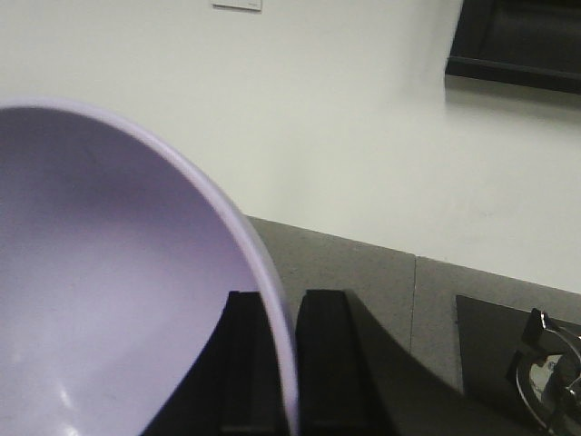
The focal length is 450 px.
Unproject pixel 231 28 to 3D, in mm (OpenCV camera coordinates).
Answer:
(-97, -286, 740)

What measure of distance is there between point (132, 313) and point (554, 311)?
0.687 m

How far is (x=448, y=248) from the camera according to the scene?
76.3cm

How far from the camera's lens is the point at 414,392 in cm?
7.2

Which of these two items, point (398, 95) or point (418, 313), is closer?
point (418, 313)

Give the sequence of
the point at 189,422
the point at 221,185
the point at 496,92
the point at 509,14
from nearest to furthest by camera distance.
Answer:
1. the point at 189,422
2. the point at 509,14
3. the point at 496,92
4. the point at 221,185

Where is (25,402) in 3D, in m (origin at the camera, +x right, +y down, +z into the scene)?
(-0.091, 0.068, 0.155)

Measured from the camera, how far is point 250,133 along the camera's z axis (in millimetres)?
793

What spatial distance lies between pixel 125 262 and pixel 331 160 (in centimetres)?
62.9

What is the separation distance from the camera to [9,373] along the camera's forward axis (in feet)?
0.509

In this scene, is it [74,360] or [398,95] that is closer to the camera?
[74,360]

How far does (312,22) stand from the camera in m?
0.700

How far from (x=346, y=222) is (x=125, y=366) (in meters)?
0.658

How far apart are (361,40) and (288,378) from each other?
676 millimetres

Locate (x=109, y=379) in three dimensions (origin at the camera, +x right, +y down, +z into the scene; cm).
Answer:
(-6.5, 6.3, 16.2)

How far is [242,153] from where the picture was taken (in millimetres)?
811

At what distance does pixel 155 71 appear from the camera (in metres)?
0.805

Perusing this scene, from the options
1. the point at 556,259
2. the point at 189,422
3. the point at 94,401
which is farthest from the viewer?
the point at 556,259

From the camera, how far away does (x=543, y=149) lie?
0.666 m

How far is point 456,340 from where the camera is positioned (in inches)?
23.05

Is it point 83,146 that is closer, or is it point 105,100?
point 83,146

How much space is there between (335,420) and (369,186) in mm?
704

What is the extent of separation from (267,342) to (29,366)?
113 mm
